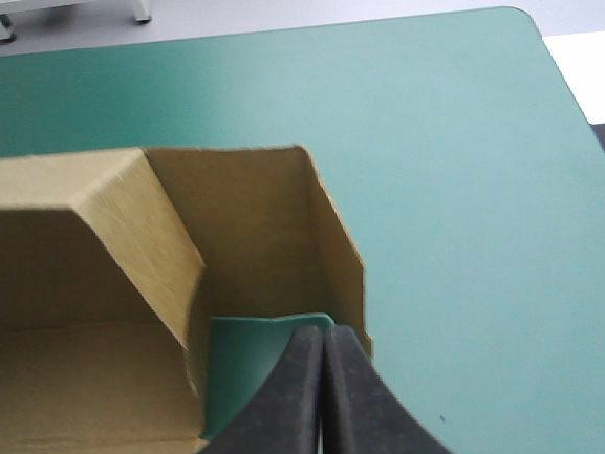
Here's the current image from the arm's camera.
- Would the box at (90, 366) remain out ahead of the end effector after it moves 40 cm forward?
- no
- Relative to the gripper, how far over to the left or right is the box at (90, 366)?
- That's 17.9 cm to the left.
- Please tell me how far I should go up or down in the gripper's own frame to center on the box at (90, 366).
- It's 17.3 cm down in the gripper's frame.
